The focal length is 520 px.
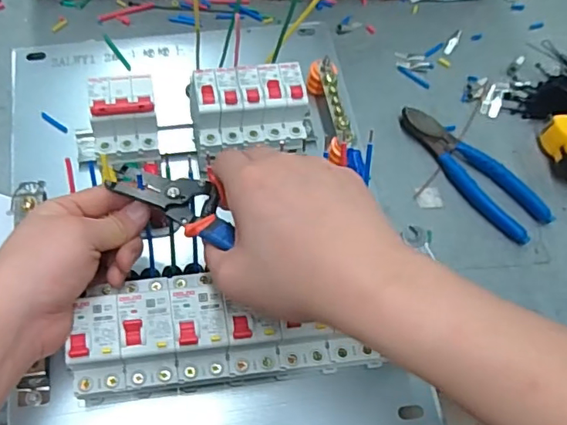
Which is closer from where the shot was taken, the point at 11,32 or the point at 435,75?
the point at 11,32

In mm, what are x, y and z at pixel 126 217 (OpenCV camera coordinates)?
(-111, 4, 353)

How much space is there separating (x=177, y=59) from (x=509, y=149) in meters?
0.345

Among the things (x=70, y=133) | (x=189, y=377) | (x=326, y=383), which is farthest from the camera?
(x=70, y=133)

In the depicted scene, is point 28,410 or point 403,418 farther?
point 403,418

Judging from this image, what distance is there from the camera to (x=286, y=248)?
0.953 feet

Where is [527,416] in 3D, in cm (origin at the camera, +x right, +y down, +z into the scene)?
(11.1, 9.6, 26.0)

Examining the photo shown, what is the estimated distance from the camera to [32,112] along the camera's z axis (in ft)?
1.532

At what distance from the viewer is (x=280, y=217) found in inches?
11.64

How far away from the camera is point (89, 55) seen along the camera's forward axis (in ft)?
1.694

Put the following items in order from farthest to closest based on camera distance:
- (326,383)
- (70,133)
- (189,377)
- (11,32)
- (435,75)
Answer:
(435,75) > (11,32) > (70,133) > (326,383) > (189,377)

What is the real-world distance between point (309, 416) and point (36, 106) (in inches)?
14.50

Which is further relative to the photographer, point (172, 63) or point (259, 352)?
point (172, 63)

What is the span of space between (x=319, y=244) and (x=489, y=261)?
0.903 ft

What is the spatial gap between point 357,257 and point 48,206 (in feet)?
0.674

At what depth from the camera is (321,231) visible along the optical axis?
0.941 ft

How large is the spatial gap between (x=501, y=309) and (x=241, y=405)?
0.205 meters

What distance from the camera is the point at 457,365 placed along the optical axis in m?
0.263

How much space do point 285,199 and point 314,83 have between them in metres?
0.251

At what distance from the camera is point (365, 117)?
53.8cm

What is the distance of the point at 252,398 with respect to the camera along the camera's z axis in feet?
1.279

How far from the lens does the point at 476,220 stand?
0.521m

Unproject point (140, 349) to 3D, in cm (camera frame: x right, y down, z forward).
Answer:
(-9.4, 8.9, 32.4)
